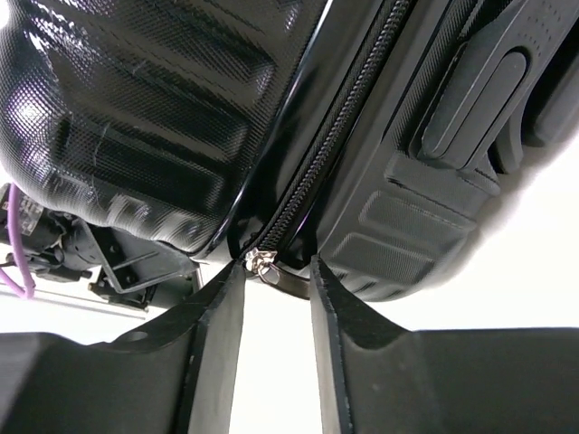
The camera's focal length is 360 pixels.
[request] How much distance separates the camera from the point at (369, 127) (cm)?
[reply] 13.3 cm
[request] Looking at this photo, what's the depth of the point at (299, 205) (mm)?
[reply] 144 mm
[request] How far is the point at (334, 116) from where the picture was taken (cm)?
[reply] 13.0 cm
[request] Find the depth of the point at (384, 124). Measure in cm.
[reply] 13.5 cm
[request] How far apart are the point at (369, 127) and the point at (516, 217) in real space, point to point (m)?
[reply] 0.093 m
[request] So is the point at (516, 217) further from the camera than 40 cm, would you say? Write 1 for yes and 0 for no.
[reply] 0
